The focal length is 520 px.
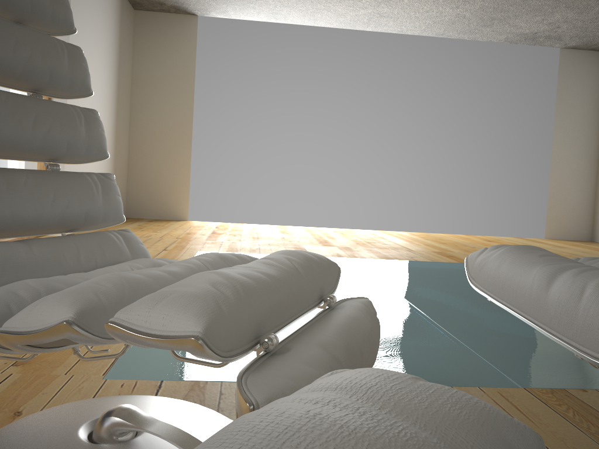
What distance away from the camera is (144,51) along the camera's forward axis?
612 centimetres

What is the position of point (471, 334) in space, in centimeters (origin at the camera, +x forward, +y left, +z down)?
(193, -64, 47)

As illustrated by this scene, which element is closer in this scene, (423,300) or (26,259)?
(26,259)

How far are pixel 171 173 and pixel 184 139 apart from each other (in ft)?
1.45

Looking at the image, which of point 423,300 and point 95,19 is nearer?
point 423,300

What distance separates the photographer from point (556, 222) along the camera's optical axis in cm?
673

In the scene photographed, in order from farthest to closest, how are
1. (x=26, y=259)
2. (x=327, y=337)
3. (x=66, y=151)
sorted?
(x=66, y=151) → (x=26, y=259) → (x=327, y=337)

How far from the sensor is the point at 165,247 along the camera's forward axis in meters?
3.82

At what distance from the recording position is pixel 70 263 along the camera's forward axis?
95 centimetres

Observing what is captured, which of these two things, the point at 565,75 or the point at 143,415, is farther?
the point at 565,75

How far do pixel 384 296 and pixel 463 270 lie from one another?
1.24 metres

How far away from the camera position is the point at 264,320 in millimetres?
690

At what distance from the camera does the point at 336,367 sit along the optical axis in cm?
70

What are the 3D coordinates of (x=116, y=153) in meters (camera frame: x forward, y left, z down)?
(5.64, 1.99, -0.60)

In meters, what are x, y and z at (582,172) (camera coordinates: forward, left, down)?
(6.73, -3.67, -0.48)

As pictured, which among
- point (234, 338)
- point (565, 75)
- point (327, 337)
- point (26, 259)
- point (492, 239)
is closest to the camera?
point (234, 338)

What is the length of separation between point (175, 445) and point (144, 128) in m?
5.72

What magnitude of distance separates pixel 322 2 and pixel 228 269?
525 centimetres

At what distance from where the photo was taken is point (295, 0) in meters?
5.47

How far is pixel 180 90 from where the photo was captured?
6187 millimetres

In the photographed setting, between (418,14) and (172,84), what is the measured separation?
293cm

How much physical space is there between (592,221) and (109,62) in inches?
242

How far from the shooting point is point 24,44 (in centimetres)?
104
